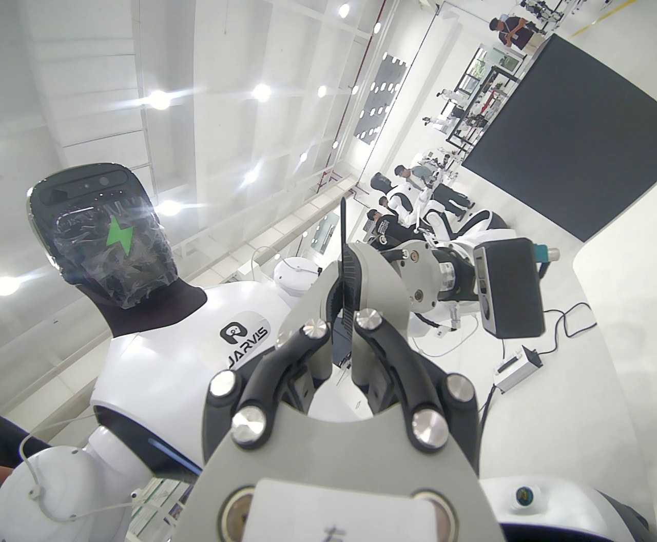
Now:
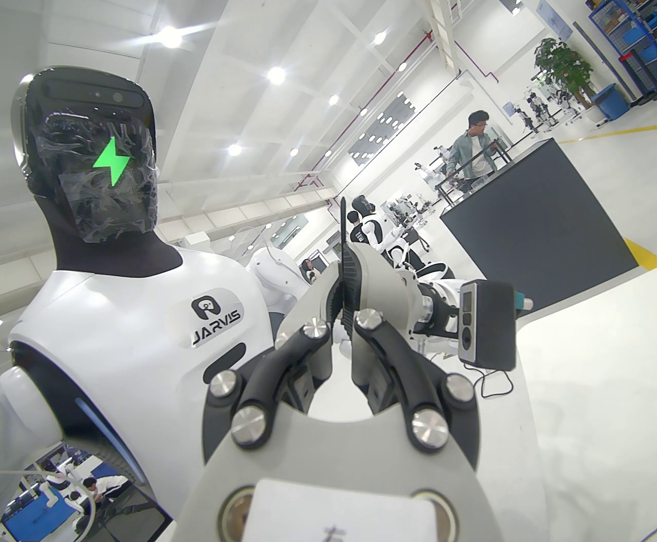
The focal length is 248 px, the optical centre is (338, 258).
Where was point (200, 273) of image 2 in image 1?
[226, 304]
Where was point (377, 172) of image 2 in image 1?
[389, 143]
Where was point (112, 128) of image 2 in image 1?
[109, 209]
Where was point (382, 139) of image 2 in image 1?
[383, 108]
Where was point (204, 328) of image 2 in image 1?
[236, 352]
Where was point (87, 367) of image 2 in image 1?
[149, 411]
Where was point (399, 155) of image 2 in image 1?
[405, 117]
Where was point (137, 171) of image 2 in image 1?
[143, 236]
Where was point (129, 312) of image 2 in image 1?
[172, 356]
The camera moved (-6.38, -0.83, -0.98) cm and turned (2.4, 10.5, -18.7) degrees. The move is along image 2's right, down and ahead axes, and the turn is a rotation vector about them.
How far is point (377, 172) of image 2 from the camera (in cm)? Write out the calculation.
Match in image 1: (389, 143)
Lens distortion: small
Corrected for the turn = (389, 143) rotated by (-2.4, -10.5, 18.7) degrees = (374, 173)
Parallax in x = 374 - 377 = -3 px, too small to triangulate
Depth ≈ 676.0 cm
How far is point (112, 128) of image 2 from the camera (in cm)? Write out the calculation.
Match in image 1: (109, 209)
Lens distortion: too large to triangulate
Depth ≈ 29.4 cm
